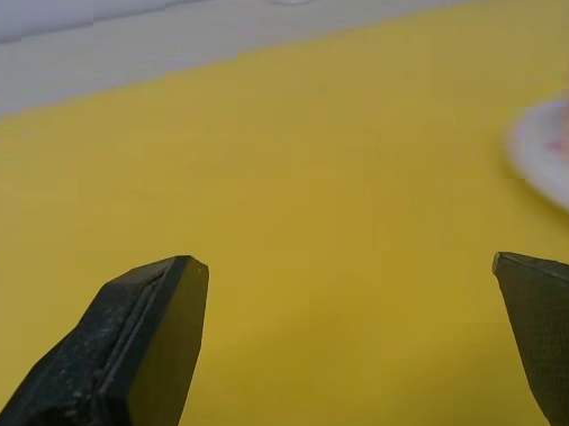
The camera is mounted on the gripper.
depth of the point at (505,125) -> 24.0 cm.
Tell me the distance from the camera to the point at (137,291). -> Around 7.4 cm.
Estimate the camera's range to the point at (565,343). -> It's roughly 7.0 cm from the lens.
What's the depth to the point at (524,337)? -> It's 8.4 cm away.
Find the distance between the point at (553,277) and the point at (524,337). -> It's about 1.6 cm.
